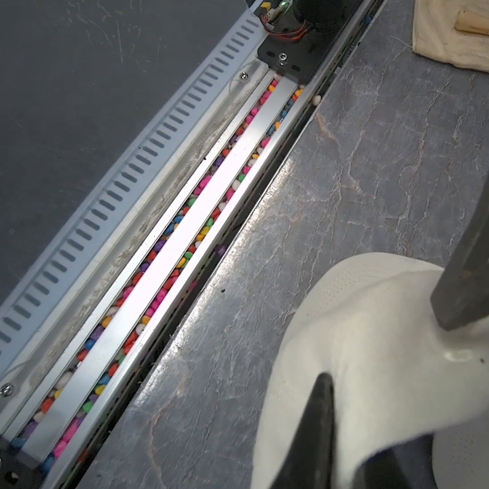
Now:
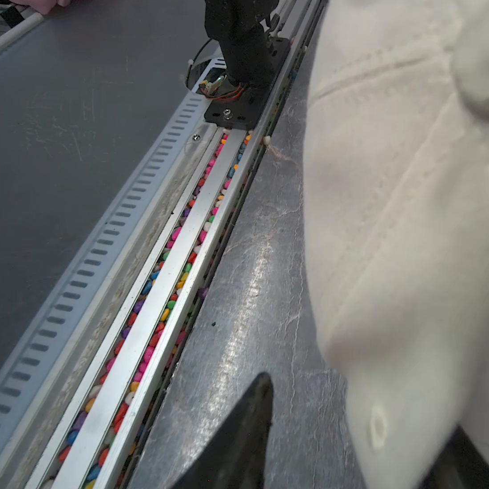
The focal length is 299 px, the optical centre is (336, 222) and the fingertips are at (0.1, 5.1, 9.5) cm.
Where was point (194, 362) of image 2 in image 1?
[199, 319]
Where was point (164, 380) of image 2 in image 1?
[171, 323]
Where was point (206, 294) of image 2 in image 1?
[222, 256]
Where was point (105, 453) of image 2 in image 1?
[115, 367]
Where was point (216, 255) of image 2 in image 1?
[238, 215]
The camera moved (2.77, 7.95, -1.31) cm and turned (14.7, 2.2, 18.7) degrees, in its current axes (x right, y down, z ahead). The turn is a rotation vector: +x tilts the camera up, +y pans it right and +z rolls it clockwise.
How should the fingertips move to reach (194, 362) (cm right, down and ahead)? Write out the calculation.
Match in image 1: (199, 319)
Lens distortion: small
With the camera's turn undone = (199, 319) rotated by (-14.7, -2.2, -18.7) degrees = (222, 466)
Parallax in y = 466 - 362 = 104 px
Pixels from centre = 466 - 222 = 244 px
Depth = (focal length × move down - pixels from centre × move ahead) / parallax = (299 × 7.95 - 244 × (-1.31)) / 104 = (2377.05 - (-319.64)) / 104 = 2696.69 / 104 = 25.9 cm
Right of the camera ≈ -12.4 cm
Down from the camera ≈ 11.4 cm
From the fingertips = (right, down, depth) - fingertips = (-12.4, 11.4, 25.9) - (0.1, 5.1, 9.5) = (-12.5, 6.3, 16.4) cm
Is that point where the fingertips would close? no
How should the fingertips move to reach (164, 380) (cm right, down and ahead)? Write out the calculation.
Match in image 1: (171, 323)
Lens distortion: small
With the camera's turn undone = (171, 323) rotated by (-14.7, -2.2, -18.7) degrees = (190, 484)
Parallax in y = 484 - 380 = 104 px
Pixels from centre = 484 - 222 = 262 px
Depth = (focal length × move down - pixels from centre × move ahead) / parallax = (299 × 7.95 - 262 × (-1.31)) / 104 = (2377.05 - (-343.22)) / 104 = 2720.27 / 104 = 26.2 cm
Right of the camera ≈ -15.1 cm
Down from the camera ≈ 13.0 cm
From the fingertips = (right, down, depth) - fingertips = (-15.1, 13.0, 26.2) - (0.1, 5.1, 9.5) = (-15.2, 7.9, 16.7) cm
Is that point where the fingertips would close? no
